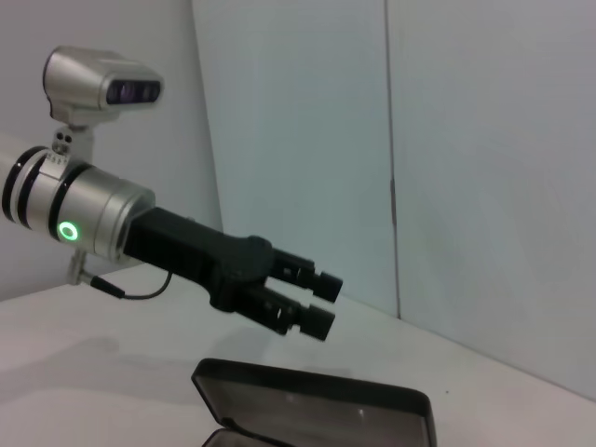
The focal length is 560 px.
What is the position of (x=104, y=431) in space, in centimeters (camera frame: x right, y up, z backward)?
(-15.1, -15.7, -43.1)

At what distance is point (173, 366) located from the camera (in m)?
0.52

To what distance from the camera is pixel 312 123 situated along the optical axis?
61.2cm

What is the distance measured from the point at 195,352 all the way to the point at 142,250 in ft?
0.69

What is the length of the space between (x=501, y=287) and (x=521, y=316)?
27 millimetres

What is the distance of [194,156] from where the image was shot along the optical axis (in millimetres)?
813

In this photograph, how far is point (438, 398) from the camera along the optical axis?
44.7 cm

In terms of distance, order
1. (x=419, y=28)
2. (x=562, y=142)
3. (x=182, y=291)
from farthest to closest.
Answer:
1. (x=182, y=291)
2. (x=419, y=28)
3. (x=562, y=142)

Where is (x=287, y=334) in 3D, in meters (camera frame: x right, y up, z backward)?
(-0.017, -0.109, -0.560)

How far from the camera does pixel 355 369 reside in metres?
0.49

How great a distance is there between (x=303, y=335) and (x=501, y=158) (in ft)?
0.83

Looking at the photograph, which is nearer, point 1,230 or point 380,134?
point 380,134

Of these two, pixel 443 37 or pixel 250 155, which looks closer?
pixel 443 37

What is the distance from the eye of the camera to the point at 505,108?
423mm

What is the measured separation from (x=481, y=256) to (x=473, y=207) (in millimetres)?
43

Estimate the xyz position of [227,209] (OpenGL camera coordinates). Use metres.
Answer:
(-0.113, 0.024, -0.829)

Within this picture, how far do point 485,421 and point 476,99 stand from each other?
243 millimetres

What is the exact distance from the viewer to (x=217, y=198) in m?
0.85

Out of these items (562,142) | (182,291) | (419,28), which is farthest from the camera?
(182,291)

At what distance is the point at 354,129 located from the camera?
56.2cm

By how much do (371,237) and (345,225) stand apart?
3.9 cm

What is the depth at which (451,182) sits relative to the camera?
18.95 inches

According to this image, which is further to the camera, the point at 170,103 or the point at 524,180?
the point at 170,103
